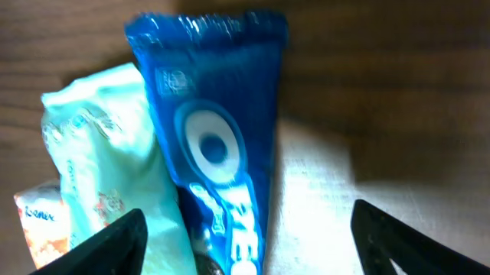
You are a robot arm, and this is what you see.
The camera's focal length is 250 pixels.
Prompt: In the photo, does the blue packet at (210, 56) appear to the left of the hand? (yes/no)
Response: Yes.

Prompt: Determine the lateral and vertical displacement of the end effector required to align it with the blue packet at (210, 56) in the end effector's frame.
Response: 1.1 cm to the left / 6.1 cm up.

